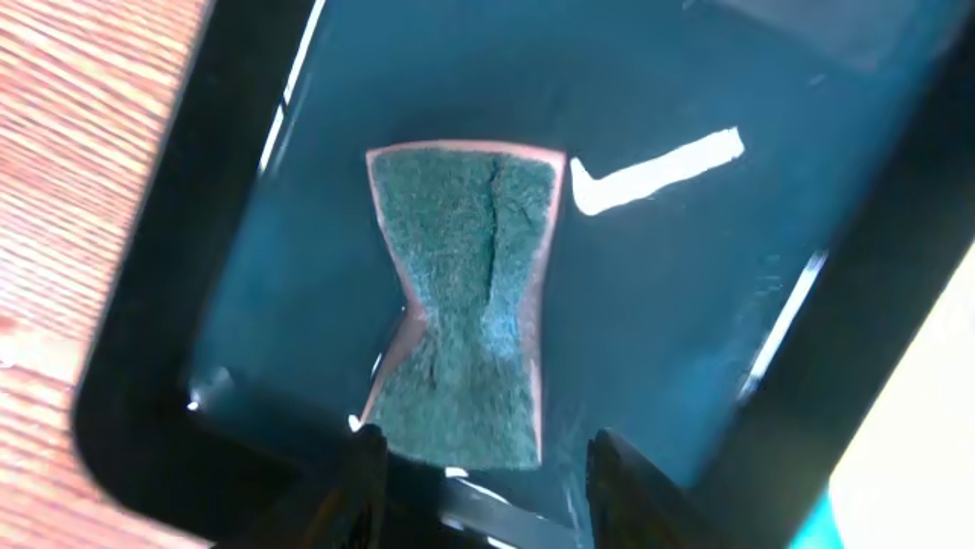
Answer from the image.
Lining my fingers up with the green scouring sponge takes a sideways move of 0.8 cm to the left.
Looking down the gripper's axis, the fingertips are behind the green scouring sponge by 4.6 cm.
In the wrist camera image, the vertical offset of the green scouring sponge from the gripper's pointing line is 1.1 cm up.
